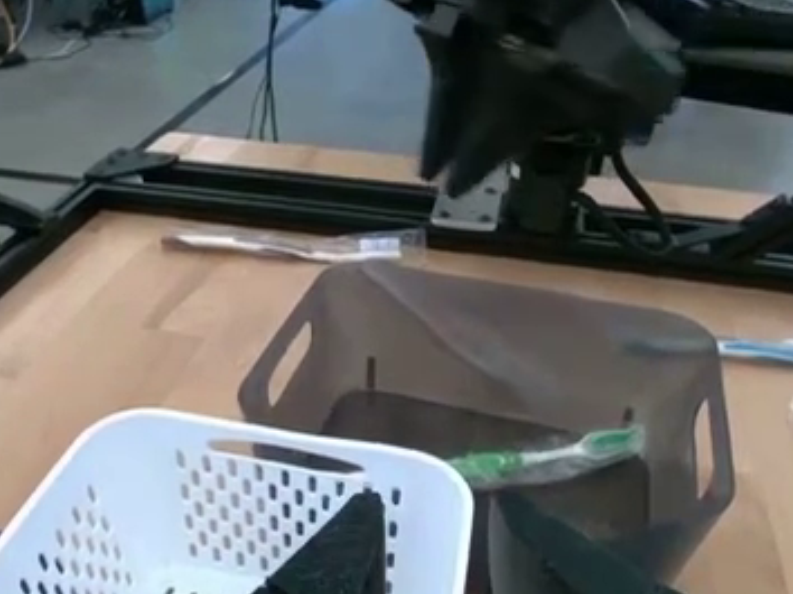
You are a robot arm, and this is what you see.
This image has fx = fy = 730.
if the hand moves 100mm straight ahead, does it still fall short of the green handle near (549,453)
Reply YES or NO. YES
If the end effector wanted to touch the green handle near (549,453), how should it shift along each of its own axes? right 84mm, then down 102mm, then forward 242mm
